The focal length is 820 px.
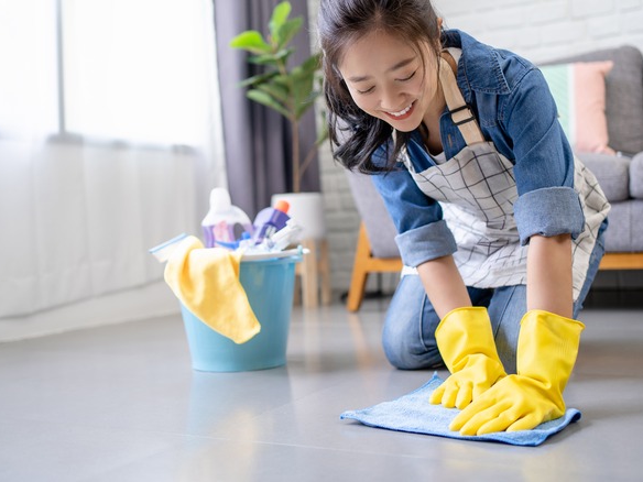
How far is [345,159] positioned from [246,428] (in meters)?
0.46

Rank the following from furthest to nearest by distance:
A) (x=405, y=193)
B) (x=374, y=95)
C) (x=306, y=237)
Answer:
(x=306, y=237)
(x=405, y=193)
(x=374, y=95)

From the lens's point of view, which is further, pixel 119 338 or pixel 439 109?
pixel 119 338

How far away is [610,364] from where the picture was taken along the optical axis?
1.53 meters

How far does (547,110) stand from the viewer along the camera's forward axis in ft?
4.03

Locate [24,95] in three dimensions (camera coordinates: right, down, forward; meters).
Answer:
(-0.85, -0.42, 2.35)

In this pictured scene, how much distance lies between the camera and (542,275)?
1155 millimetres

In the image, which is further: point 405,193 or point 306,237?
point 306,237

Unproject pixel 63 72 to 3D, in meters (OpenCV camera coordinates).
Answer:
(-0.79, -0.51, 2.51)

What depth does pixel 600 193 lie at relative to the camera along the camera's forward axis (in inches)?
64.2

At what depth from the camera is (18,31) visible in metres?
2.32

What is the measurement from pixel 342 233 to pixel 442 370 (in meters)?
1.99

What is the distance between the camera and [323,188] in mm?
3625

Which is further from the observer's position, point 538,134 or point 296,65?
point 296,65

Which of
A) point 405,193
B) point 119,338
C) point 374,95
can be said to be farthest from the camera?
point 119,338

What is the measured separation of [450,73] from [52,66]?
157cm

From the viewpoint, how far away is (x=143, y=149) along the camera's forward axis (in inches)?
110

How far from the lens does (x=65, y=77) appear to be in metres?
2.51

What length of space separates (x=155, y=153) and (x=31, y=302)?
727 mm

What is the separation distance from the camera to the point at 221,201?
5.77 ft

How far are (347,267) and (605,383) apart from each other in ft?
7.28

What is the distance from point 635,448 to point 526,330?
231mm

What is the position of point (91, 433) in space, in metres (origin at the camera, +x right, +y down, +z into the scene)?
(-0.33, 0.28, 1.18)
